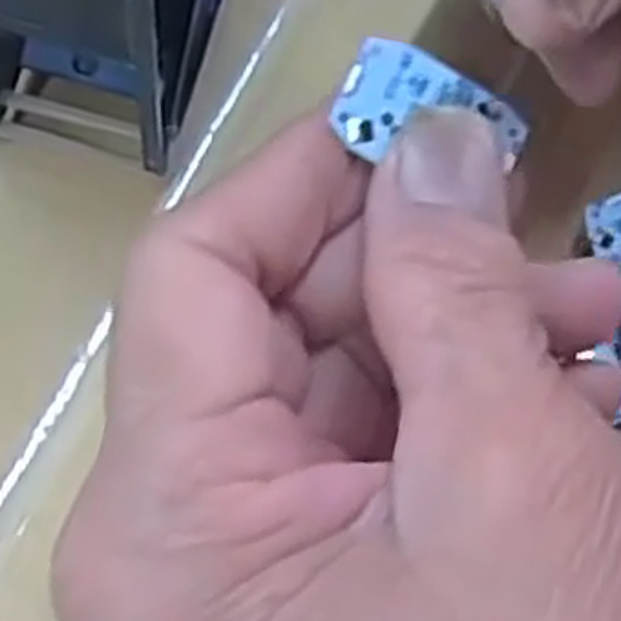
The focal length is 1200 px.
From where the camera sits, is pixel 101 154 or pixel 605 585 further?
pixel 101 154

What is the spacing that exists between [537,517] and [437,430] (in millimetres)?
18

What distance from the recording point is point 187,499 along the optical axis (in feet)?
0.464

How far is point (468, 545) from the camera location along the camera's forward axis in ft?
0.448

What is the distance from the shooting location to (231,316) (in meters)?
0.159

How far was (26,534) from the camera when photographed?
22.2 centimetres

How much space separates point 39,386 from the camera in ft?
0.762

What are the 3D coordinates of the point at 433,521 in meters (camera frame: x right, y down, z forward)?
(0.015, 0.025, 0.141)

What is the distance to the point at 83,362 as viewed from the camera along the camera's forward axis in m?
0.233

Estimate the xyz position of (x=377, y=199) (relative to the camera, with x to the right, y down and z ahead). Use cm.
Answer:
(1.0, -1.6, 17.3)

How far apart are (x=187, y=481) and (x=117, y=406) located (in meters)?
0.017

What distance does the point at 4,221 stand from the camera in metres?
0.241

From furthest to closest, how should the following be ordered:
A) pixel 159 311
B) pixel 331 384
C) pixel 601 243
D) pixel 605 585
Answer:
pixel 601 243 > pixel 331 384 > pixel 159 311 > pixel 605 585

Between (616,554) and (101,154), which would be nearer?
(616,554)

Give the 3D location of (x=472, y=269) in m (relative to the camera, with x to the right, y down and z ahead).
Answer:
(0.021, -0.005, 0.159)

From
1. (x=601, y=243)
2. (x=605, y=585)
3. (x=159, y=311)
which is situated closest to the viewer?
(x=605, y=585)

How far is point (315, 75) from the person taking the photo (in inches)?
9.97

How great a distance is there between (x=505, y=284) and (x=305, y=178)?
0.036 m

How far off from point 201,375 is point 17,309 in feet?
0.315

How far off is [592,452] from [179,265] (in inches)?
2.36

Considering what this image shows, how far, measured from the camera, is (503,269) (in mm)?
160

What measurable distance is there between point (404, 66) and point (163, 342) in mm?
59
